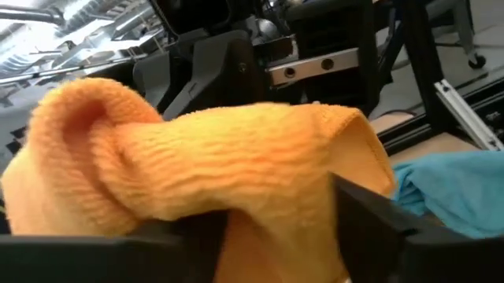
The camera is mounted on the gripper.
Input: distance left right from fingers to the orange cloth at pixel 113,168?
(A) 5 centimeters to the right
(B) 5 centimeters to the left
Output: B
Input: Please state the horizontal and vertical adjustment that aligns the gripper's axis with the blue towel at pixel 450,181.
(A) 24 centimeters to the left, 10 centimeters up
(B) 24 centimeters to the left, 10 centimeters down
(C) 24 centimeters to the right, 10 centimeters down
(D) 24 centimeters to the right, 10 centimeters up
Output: C
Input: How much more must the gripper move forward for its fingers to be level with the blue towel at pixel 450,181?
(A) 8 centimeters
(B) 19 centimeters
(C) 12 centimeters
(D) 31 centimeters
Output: B
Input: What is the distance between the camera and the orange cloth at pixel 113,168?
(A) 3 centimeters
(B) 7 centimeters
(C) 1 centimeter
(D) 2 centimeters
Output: B
